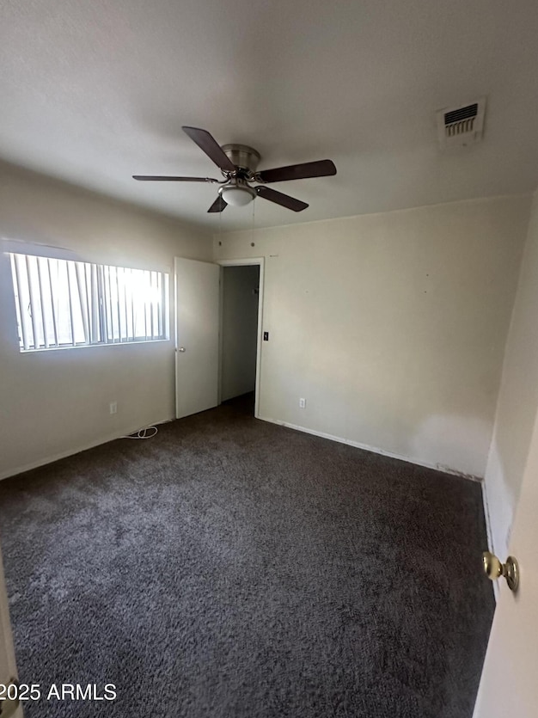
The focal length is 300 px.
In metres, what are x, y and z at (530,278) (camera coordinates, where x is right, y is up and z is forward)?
(1.86, 0.57, 2.11)

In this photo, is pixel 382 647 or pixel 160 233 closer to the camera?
pixel 382 647

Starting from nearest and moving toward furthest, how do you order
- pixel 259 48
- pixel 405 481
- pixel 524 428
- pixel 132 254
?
1. pixel 259 48
2. pixel 524 428
3. pixel 405 481
4. pixel 132 254

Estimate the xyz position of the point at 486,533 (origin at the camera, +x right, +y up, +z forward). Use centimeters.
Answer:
(152, -122, 208)

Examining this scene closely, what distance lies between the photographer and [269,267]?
11.9ft

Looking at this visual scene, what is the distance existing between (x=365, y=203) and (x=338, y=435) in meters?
2.42

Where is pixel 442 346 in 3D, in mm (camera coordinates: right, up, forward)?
(1608, 112, 2754)

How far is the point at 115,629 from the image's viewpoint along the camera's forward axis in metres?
1.37

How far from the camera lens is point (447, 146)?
171cm

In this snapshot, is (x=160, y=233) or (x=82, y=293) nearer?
(x=82, y=293)

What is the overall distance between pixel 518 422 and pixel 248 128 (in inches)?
94.2

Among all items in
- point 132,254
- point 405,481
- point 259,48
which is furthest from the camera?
point 132,254

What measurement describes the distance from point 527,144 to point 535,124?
232mm

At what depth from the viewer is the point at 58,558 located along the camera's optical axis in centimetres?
172

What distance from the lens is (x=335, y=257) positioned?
321 cm

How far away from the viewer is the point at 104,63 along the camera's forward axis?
4.11 feet

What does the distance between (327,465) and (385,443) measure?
2.36 ft

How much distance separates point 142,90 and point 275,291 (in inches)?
94.3

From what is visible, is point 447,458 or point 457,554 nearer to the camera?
point 457,554

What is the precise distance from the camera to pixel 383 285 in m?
2.99

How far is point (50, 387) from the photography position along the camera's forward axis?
2648 millimetres

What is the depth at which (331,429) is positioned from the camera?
3469 mm

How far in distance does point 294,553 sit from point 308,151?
2.52 metres
